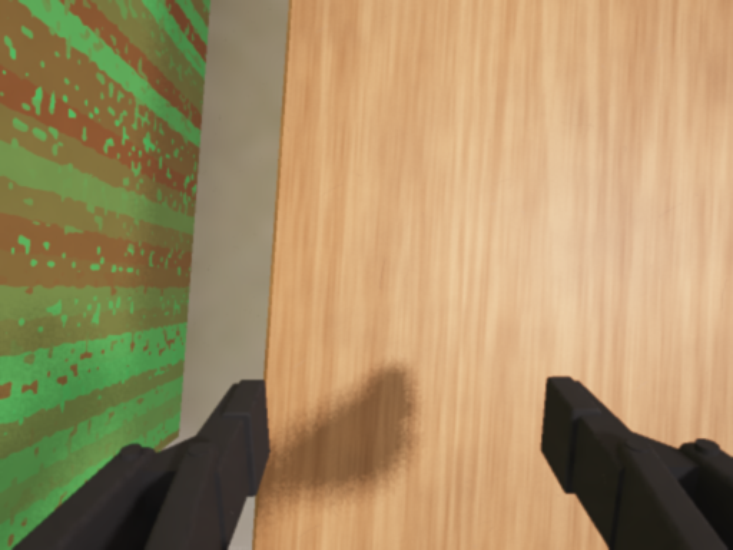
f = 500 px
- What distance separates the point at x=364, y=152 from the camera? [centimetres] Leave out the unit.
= 23.1
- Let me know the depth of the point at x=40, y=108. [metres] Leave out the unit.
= 0.586
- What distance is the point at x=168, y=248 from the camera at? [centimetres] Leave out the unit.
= 97.4
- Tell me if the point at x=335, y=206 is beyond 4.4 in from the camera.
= Yes.
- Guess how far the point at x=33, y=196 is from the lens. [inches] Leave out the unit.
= 23.0
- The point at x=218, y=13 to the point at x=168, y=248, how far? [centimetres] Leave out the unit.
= 55.2
